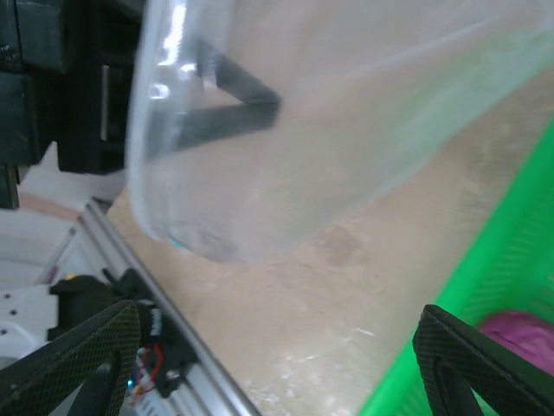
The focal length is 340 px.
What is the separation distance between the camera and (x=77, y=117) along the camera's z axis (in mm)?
118

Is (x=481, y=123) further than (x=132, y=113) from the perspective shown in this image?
Yes

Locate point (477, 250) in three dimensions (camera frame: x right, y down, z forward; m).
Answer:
(0.134, 0.030, 0.225)

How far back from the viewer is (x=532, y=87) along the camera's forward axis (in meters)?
0.328

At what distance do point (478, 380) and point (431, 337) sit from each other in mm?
17

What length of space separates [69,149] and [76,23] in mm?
48

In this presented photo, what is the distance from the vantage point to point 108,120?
121mm

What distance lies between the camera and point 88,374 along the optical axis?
0.239ft

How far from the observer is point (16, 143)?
0.095 m

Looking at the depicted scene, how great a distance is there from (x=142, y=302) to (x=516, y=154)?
0.490 m

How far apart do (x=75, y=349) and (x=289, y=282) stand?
1.112 ft

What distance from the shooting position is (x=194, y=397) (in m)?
0.413

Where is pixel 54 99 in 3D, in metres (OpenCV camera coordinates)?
(-0.068, -0.033, 0.105)

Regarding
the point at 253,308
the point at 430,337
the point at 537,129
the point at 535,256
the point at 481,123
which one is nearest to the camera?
the point at 430,337

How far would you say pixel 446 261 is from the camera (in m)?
0.321

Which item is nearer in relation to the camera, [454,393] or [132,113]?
[454,393]

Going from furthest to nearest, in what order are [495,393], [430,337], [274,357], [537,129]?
[274,357], [537,129], [430,337], [495,393]

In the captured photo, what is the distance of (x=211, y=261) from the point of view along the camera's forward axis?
0.465 metres

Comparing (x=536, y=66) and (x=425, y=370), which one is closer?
(x=425, y=370)

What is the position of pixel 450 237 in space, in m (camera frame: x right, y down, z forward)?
(0.168, 0.031, 0.325)

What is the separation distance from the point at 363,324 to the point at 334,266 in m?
0.067

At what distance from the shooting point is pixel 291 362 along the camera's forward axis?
366 mm

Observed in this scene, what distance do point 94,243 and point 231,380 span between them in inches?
14.96
